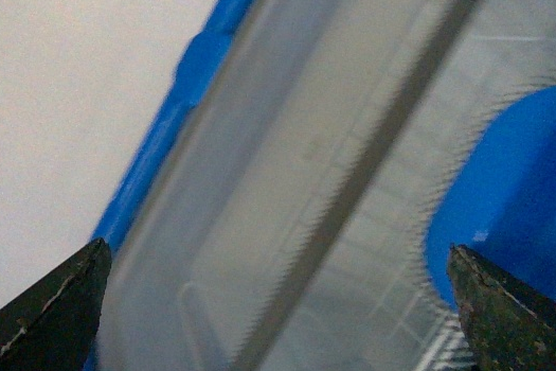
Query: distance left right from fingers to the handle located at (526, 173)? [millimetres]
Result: Probably 58mm to the right.
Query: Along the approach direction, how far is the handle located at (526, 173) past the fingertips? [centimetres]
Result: Approx. 0.6cm.
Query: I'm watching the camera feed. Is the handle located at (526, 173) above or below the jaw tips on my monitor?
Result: The handle located at (526, 173) appears above the jaw tips in the 2D image.
